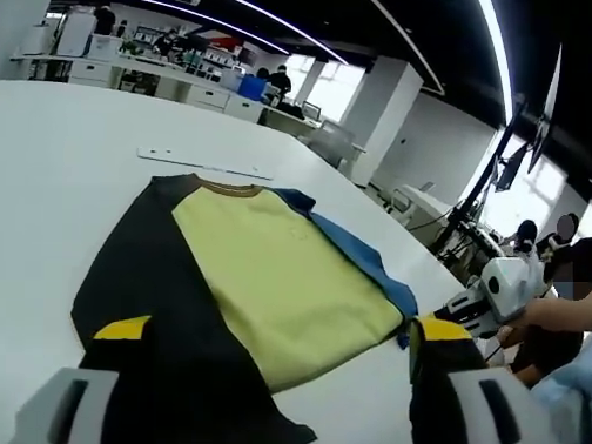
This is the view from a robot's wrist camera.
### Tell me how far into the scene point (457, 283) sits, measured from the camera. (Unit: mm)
I'd say 571 millimetres.

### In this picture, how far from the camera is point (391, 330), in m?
Roughly 0.272 metres.

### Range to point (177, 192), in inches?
Its depth is about 12.2 inches.

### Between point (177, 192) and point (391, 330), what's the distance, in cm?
Approximately 33.4 centimetres.

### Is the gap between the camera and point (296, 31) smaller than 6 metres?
yes

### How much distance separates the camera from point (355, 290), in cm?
Somewhere near 30.9 centimetres.

